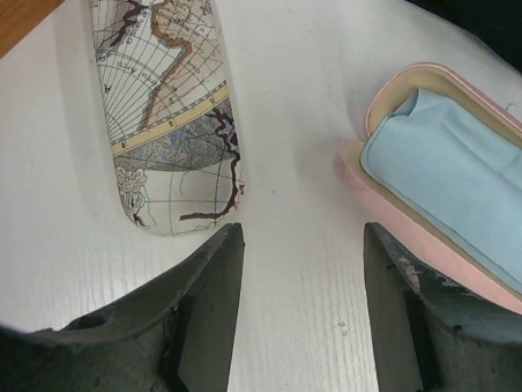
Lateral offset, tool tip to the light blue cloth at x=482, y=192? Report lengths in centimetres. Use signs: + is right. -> 9.4
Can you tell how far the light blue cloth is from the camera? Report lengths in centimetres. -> 23.6
